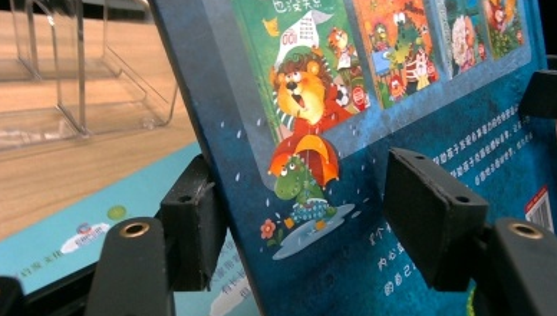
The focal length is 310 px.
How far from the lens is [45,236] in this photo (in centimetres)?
16.3

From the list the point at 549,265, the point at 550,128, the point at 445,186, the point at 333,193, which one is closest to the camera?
the point at 549,265

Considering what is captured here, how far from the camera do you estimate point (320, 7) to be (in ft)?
0.300

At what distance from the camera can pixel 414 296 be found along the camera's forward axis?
107 millimetres

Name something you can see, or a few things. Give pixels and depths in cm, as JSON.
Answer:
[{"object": "light blue book", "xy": [66, 233], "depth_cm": 16.6}]

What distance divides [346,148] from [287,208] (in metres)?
0.027

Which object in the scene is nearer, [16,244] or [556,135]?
[16,244]

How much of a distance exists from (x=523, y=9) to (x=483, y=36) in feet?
0.165

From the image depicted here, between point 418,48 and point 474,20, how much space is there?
0.053 m

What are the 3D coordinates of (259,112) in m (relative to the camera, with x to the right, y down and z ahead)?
(-0.005, -0.012, 0.082)

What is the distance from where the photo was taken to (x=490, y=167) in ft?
0.500

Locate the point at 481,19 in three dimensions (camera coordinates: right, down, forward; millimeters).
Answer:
(98, -67, 149)

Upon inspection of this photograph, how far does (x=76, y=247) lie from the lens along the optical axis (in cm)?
16.1

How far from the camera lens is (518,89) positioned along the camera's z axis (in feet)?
0.559

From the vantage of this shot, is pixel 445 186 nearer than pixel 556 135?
Yes

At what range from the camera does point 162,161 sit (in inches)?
8.40

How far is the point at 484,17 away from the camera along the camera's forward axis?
151 millimetres

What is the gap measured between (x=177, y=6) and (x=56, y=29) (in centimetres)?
21.1
